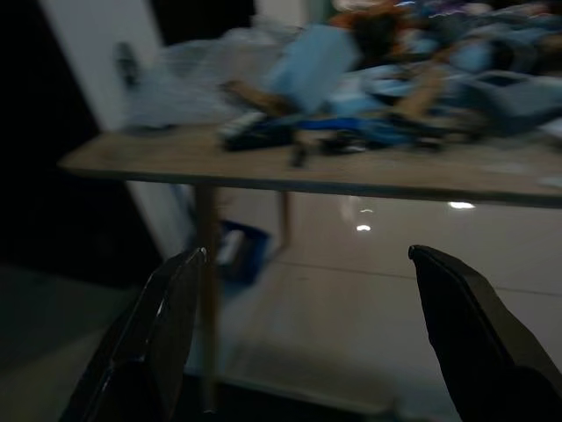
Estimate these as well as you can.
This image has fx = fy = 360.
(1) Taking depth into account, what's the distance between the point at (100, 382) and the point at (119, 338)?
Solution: Best guess: 0.9cm.
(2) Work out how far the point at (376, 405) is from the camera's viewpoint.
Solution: Roughly 84.2cm from the viewpoint.
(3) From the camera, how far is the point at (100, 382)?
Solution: About 6.2cm from the camera.
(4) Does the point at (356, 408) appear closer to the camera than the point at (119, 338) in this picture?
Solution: No.
